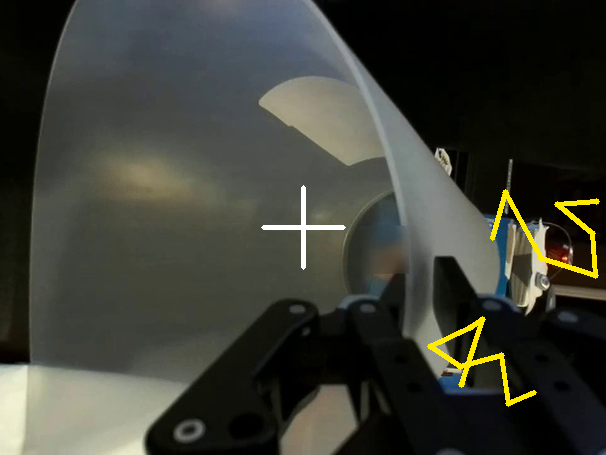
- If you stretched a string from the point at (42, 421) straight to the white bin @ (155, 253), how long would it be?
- 98 millimetres.
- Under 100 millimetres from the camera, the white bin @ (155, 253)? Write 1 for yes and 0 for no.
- 0
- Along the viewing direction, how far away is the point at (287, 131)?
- 247 millimetres.
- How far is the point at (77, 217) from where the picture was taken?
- 256 millimetres.
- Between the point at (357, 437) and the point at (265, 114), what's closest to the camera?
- The point at (357, 437).
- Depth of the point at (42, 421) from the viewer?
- 242 millimetres.
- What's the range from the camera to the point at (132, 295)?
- 264 millimetres.
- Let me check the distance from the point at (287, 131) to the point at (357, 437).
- 186 millimetres.
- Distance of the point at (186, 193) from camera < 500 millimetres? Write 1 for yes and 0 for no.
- 1
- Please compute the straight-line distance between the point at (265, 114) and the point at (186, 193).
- 65 millimetres.
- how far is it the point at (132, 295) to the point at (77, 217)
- 51 millimetres.
